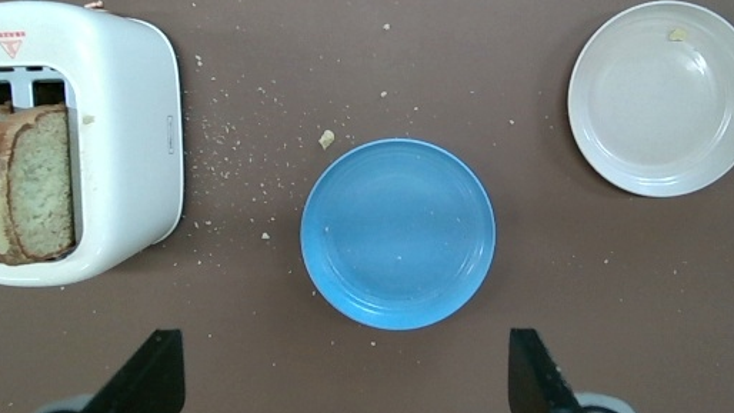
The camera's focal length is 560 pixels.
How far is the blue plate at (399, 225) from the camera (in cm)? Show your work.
True size ≈ 19.8 cm
Edge pixels: (302, 234), (494, 234)
Size in pixels = 494 − 302 = 192 px
Distance from the camera = focal length × true size ÷ size in pixels = 560 × 19.8 ÷ 192 = 57.8 cm
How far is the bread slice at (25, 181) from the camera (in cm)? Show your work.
True size ≈ 10.2 cm
Edge pixels: (21, 112), (30, 262)
Size in pixels = √((30 − 21)² + (262 − 112)²) = 150 px
Distance from the camera = focal length × true size ÷ size in pixels = 560 × 10.2 ÷ 150 = 38.1 cm
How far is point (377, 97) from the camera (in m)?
0.579
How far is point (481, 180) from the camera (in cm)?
58.5
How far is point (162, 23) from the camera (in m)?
0.573
